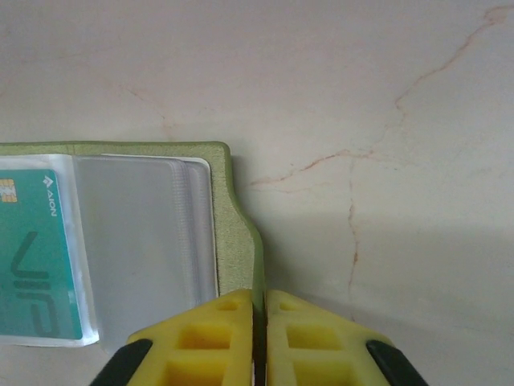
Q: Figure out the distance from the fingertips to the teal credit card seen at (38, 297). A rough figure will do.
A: 5 inches
